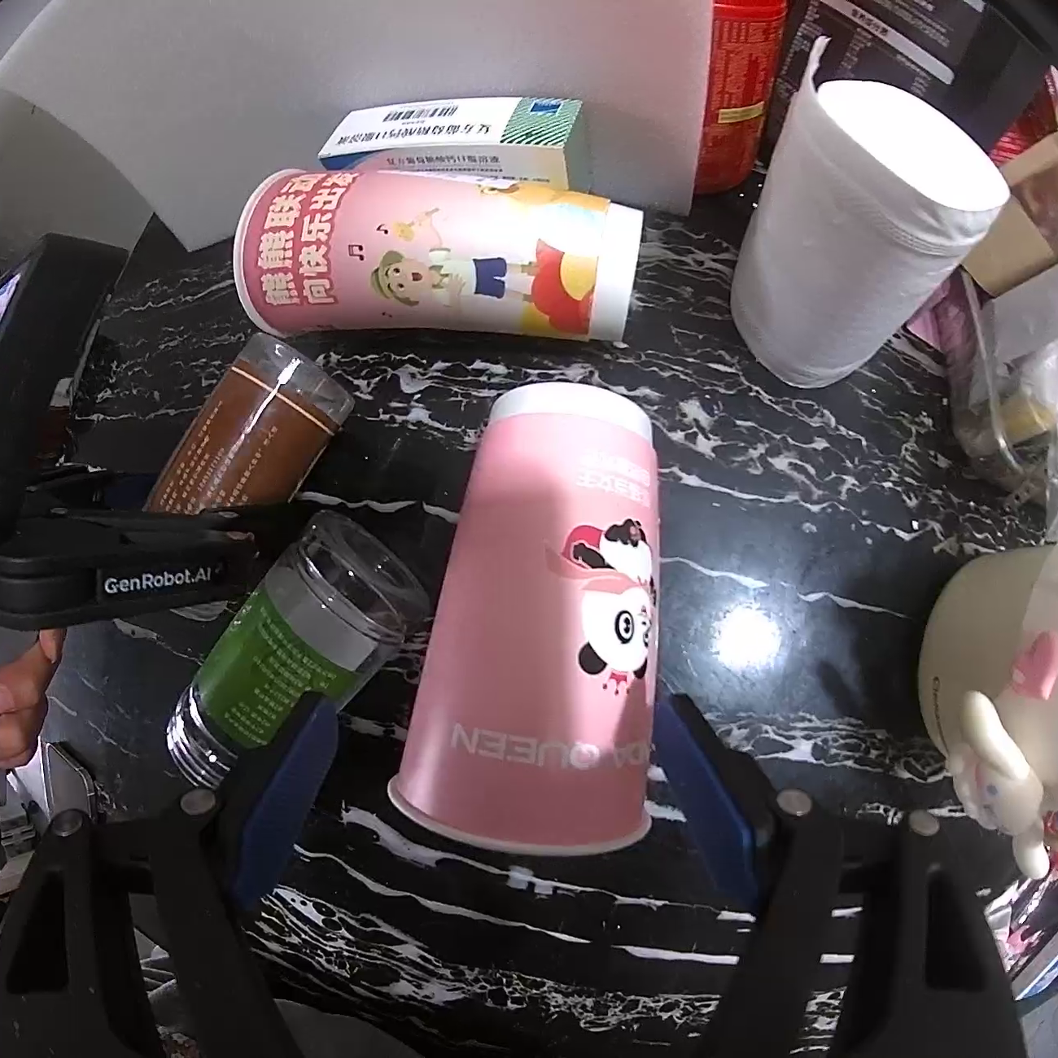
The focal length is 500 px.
The taller printed cup at (526,751) appears at a camera distance of 122mm.
To fit around the taller printed cup at (526,751), the fingers should spread 66mm.
